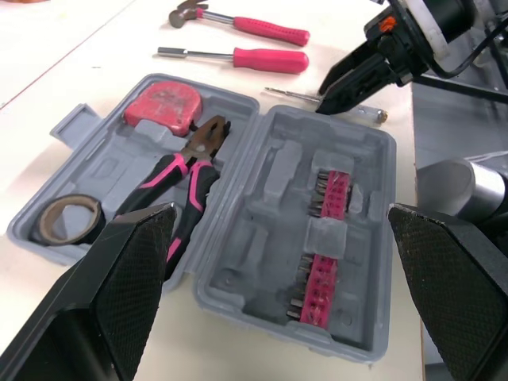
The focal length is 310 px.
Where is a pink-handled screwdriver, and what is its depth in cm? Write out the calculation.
Pixel: (265, 59)
Edge pixels: (158, 54), (308, 63)
Size in the image = √((308 - 158)² + (63 - 54)²) = 150 px
True size ≈ 17.5 cm
Distance = focal length × true size / size in the image = 310 × 17.5 / 150 = 36.2 cm
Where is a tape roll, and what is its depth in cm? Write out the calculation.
Pixel: (44, 234)
Edge pixels: (35, 222), (104, 216)
Size in the image = √((104 - 35)² + (222 - 216)²) = 69 px
True size ≈ 4.6 cm
Distance = focal length × true size / size in the image = 310 × 4.6 / 69 = 20.7 cm
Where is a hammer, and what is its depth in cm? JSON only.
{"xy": [281, 33], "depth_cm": 39.9}
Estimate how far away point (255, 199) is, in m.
0.238
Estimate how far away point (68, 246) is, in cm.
19.9
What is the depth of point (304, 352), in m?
0.180
